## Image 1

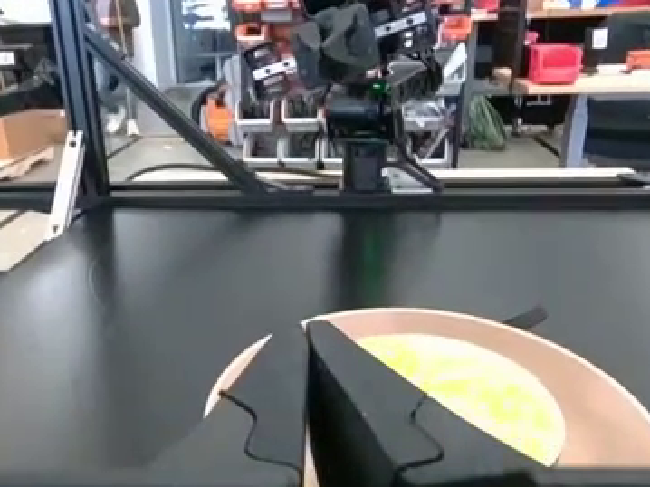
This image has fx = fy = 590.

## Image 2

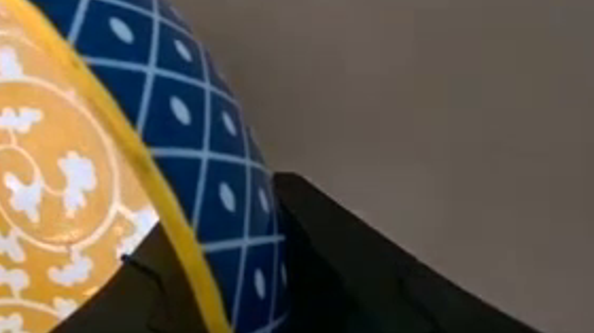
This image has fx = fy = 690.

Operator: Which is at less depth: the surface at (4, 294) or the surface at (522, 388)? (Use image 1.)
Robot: The surface at (522, 388) is in front.
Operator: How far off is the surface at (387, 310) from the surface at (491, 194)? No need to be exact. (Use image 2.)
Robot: I'd say 77 millimetres.
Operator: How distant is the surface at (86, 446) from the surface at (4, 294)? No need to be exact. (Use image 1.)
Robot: I'd say 248 millimetres.
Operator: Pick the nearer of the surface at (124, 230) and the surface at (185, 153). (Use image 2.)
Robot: Going with the surface at (185, 153).
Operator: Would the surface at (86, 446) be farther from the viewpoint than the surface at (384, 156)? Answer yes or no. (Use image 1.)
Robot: No.
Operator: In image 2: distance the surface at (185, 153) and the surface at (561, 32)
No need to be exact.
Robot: ~83 millimetres
